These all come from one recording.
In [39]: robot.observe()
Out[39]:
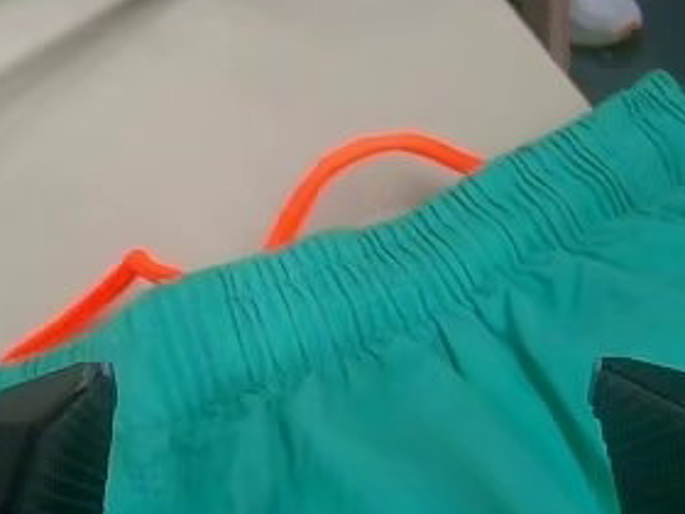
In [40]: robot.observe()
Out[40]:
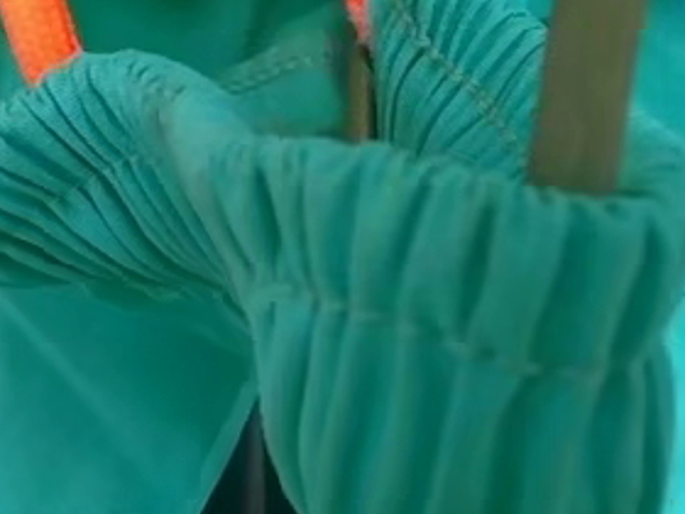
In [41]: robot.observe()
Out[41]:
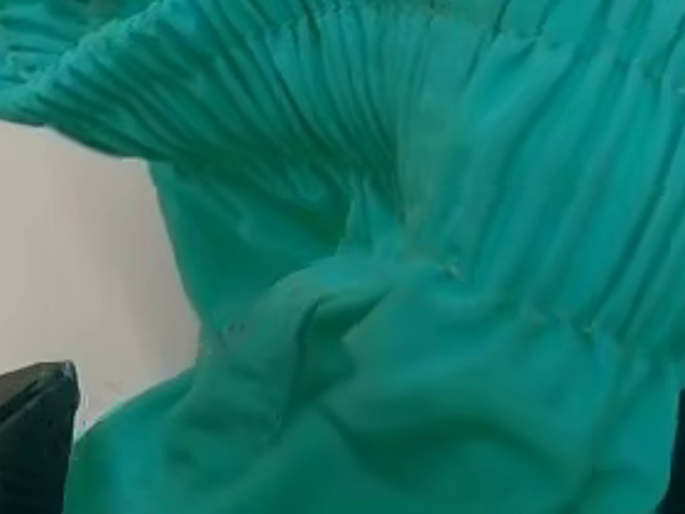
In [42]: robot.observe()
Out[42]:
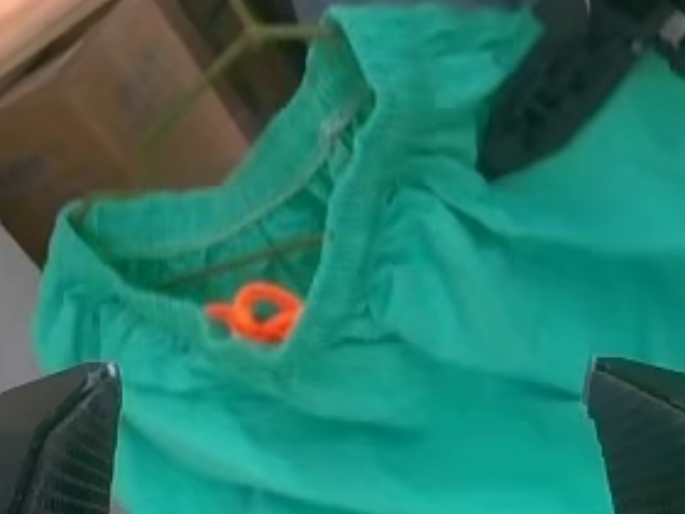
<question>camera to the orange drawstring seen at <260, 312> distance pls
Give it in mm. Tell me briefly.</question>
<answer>Depth: 372 millimeters.</answer>
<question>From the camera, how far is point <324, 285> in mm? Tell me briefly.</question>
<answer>About 346 millimeters from the camera.</answer>
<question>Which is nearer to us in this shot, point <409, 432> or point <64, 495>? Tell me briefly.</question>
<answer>Point <64, 495>, by the look of it.</answer>
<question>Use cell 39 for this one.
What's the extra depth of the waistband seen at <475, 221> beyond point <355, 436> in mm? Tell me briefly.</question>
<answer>Roughly 28 millimeters farther from the camera.</answer>
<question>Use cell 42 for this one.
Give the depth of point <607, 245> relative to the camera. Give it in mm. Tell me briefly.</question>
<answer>Roughly 339 millimeters.</answer>
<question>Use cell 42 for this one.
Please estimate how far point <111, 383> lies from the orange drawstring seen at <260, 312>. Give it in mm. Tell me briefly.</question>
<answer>Roughly 273 millimeters.</answer>
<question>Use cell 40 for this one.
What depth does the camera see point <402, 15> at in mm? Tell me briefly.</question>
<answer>83 millimeters or so.</answer>
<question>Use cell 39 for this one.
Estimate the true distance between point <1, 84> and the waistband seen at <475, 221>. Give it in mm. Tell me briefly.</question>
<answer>It's about 166 millimeters.</answer>
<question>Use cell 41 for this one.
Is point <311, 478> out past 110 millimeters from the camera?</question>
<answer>No</answer>
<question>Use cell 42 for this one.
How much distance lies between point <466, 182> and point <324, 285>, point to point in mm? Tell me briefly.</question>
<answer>Just about 61 millimeters.</answer>
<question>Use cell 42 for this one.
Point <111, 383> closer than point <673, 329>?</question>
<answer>Yes</answer>
